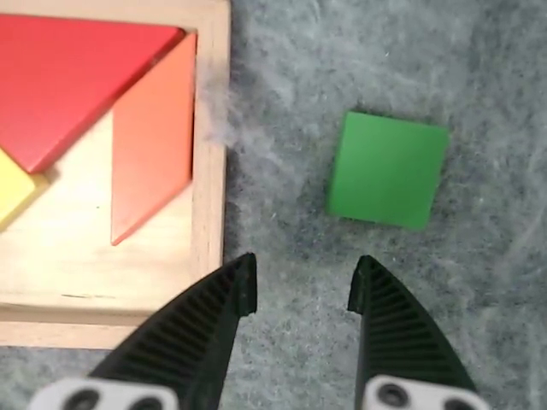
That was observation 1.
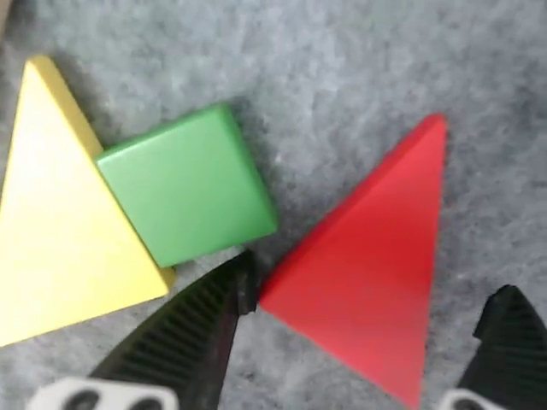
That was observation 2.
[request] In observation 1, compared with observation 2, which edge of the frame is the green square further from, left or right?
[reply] Left.
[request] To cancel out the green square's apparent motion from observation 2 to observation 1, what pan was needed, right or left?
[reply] Right.
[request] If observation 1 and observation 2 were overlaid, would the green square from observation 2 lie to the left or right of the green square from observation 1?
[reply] Left.
